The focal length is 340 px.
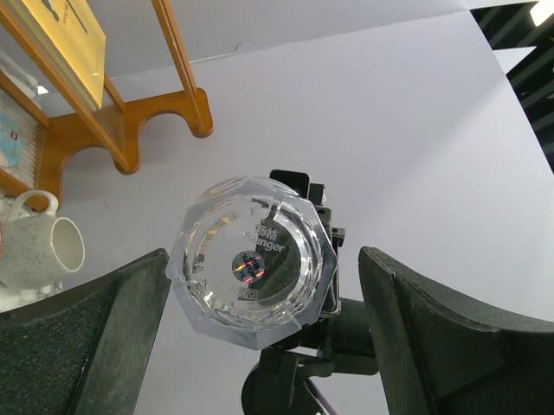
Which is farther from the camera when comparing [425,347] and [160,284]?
[160,284]

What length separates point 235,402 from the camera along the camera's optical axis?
1.885ft

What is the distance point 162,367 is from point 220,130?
1.492 ft

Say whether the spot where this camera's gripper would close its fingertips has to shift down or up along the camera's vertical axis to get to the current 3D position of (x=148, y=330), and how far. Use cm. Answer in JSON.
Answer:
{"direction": "down", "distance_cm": 2.4}

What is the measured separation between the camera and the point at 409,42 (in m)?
0.734

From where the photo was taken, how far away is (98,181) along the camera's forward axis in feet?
2.168

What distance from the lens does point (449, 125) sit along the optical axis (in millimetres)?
683

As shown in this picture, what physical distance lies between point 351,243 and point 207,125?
1.110 ft

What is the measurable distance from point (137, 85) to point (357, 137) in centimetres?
46.9

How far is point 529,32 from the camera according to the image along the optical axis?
5.941ft

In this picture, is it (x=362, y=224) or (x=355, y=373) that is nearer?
(x=355, y=373)

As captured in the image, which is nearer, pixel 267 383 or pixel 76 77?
pixel 267 383

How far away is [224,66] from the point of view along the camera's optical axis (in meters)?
0.723

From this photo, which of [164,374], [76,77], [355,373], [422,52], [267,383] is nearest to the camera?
[267,383]

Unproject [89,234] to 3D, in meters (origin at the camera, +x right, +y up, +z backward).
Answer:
(-0.360, -0.043, -0.635)

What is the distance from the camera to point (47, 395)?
0.070 meters

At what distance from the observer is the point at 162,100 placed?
61.2 centimetres

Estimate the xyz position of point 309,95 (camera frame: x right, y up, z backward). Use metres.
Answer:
(0.061, 0.244, -0.708)

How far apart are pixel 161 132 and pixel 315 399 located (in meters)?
0.573

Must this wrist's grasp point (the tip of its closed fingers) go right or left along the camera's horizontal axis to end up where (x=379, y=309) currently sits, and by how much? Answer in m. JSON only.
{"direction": "right", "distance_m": 0.042}

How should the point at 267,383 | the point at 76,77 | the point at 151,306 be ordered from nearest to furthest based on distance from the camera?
the point at 151,306 → the point at 267,383 → the point at 76,77

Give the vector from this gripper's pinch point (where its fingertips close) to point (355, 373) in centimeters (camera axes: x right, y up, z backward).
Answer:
(8.1, -14.0, -18.3)

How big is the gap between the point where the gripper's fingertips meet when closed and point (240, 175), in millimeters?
533

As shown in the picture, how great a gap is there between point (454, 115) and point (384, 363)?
2.308ft

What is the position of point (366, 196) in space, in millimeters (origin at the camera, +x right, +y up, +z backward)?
(166, 30, -655)

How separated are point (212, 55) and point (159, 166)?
0.264 metres

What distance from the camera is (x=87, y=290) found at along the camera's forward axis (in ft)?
0.307
